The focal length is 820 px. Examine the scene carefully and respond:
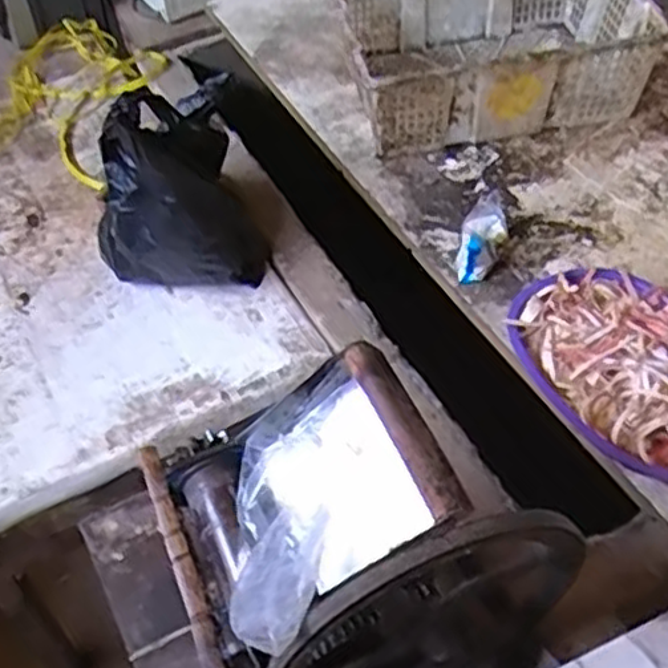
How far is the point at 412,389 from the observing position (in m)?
1.064

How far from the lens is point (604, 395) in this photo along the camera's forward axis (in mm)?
929

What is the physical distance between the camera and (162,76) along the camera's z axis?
1.591 m

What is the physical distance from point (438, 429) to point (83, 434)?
0.452m

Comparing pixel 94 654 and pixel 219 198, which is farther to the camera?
pixel 94 654

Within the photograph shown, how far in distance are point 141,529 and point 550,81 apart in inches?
35.18

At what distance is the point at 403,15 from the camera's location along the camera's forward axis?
4.901ft

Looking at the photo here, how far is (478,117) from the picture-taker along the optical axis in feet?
4.267

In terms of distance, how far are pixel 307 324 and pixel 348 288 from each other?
0.264 feet

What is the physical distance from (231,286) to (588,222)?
531 mm

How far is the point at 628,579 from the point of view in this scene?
914mm

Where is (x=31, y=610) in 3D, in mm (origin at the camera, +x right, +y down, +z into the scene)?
(-519, 473, 1399)

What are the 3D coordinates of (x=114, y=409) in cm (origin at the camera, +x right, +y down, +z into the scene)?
(-28.9, 10.0, 107.2)

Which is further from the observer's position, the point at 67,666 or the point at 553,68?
the point at 67,666

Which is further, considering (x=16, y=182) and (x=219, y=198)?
(x=16, y=182)

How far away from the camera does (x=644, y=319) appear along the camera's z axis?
98.1cm

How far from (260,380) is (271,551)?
19.96 inches

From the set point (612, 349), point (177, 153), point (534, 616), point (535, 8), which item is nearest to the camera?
point (534, 616)

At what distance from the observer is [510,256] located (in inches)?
46.32

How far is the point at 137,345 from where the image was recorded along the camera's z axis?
114.0cm

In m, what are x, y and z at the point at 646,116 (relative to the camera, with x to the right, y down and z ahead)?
(0.513, -0.359, 1.368)

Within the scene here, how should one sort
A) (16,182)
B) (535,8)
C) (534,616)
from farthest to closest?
(535,8) > (16,182) > (534,616)

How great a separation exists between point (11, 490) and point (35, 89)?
879 mm
